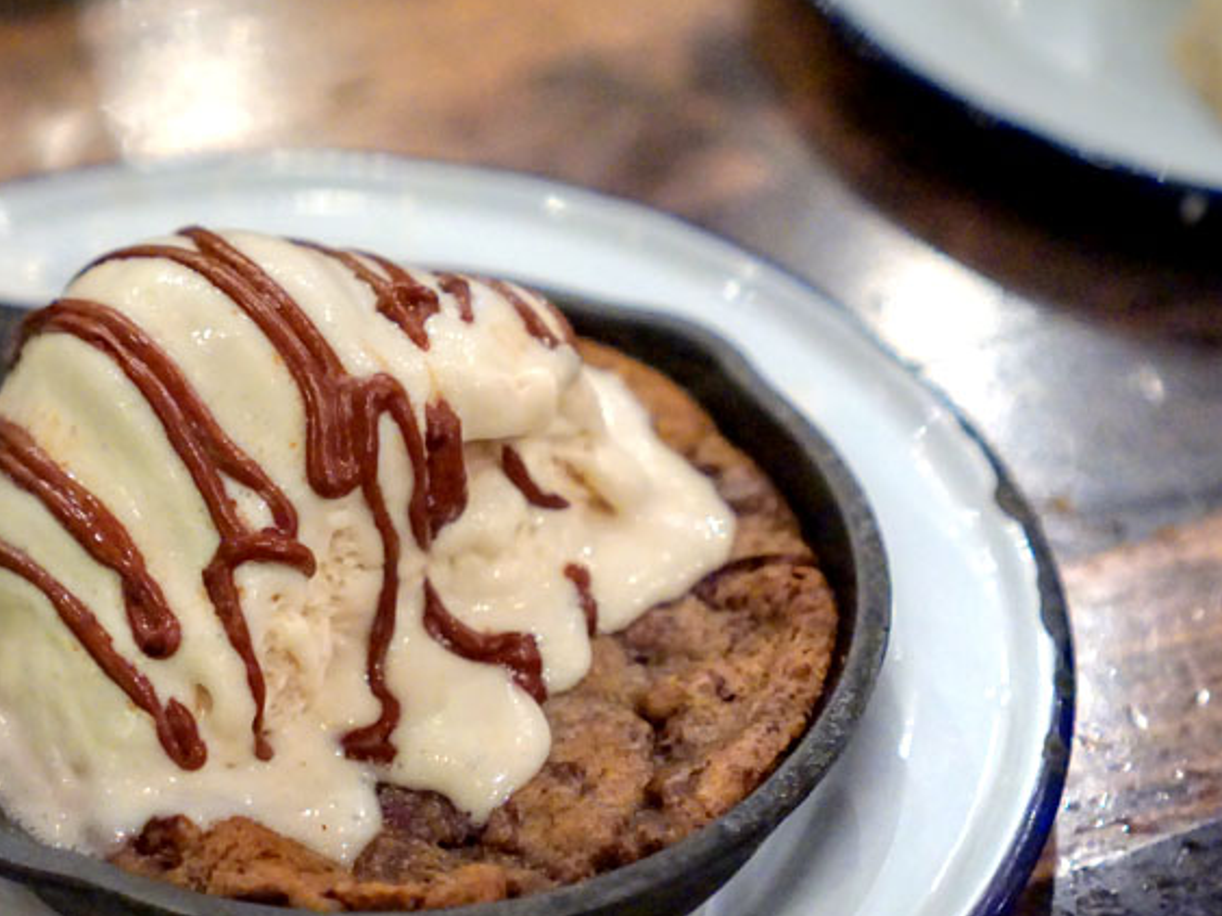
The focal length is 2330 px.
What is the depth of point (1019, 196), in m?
0.519
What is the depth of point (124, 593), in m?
0.362
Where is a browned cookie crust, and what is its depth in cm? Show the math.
Location: (606, 728)
Endpoints: (202, 891), (821, 578)
Apparent span = √((821 - 202)² + (891 - 578)²) = 694 px
Actual span ≈ 10.8 cm
Distance = focal length × actual span / apparent span = 2330 × 10.8 / 694 = 36.3 cm
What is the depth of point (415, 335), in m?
0.376
